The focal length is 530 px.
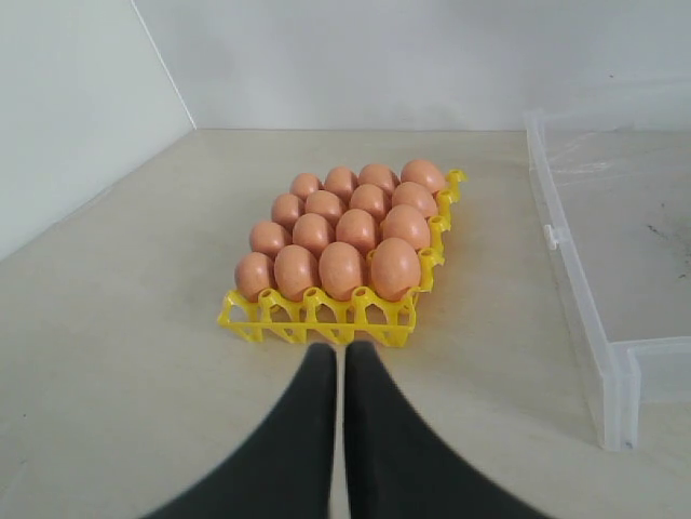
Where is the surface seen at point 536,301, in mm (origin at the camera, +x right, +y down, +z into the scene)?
(162, 54, 450)

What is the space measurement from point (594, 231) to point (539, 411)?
0.673 feet

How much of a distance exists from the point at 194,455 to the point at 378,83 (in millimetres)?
552

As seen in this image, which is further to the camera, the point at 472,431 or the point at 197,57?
the point at 197,57

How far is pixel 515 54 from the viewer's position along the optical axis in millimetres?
633

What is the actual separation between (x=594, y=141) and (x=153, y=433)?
56.0 cm

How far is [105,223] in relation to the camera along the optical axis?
877mm

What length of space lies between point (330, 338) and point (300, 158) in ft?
1.451

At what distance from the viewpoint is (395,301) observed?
0.458 metres

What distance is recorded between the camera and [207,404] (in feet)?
1.530

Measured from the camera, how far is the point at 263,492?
65 millimetres

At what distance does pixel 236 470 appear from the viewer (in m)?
0.070

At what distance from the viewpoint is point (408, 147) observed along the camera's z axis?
0.766 m

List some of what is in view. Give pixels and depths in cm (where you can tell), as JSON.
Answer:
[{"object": "brown eggs", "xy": [393, 267], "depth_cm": 45.0}, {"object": "table", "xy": [130, 358], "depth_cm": 55.5}, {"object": "yellow tray", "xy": [324, 322], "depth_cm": 46.3}, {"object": "clear box", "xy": [571, 293]}]

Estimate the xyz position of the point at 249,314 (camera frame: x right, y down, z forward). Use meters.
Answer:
(-0.089, 0.073, 0.504)

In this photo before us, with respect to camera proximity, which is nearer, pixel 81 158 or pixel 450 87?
pixel 450 87

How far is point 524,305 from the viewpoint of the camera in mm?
451

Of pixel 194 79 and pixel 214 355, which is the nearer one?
pixel 214 355
